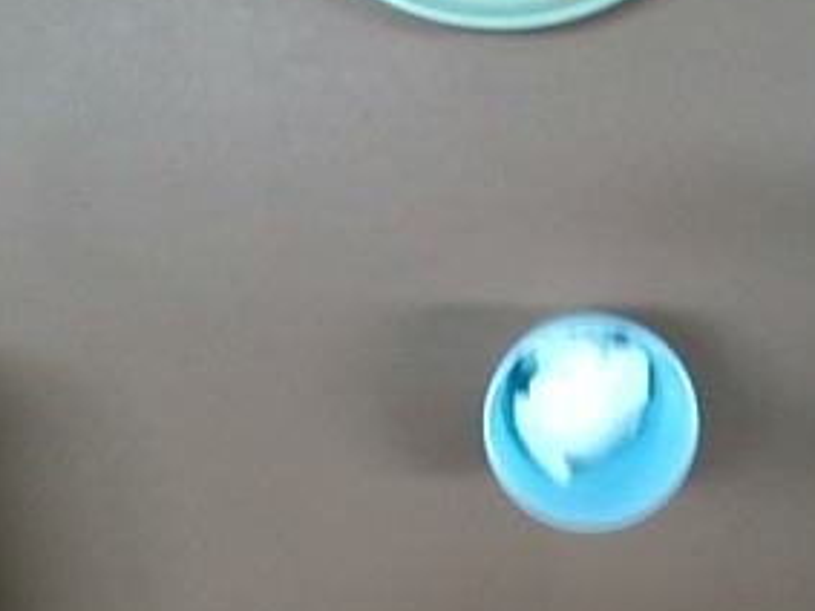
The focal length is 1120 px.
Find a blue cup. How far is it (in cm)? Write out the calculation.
Position in the image: (606, 488)
Endpoints: (591, 312), (591, 531)
Size in the image = 531 - 312 = 219 px
Real size ≈ 8.6 cm
Distance = focal length × real size / size in the image = 1120 × 8.6 / 219 = 44.0 cm
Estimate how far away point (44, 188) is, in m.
0.48
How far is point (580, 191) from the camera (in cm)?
46.5
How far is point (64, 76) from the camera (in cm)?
46.5
